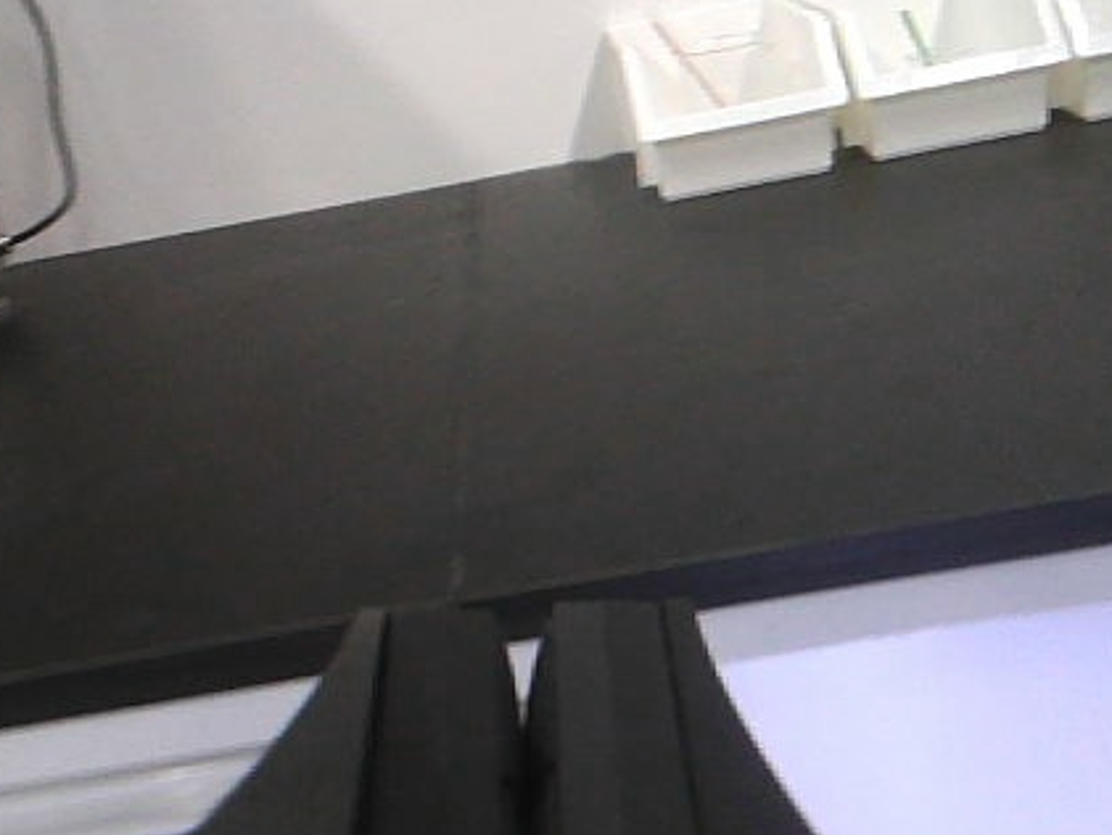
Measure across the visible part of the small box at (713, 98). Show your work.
Physical size ≈ 15.4 cm
Edges: (633, 113), (844, 74)
Size in pixels = √((844 - 633)² + (113 - 74)²) = 215 px
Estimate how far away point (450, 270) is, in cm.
92.2
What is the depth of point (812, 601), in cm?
51.2
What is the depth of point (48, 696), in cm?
53.3
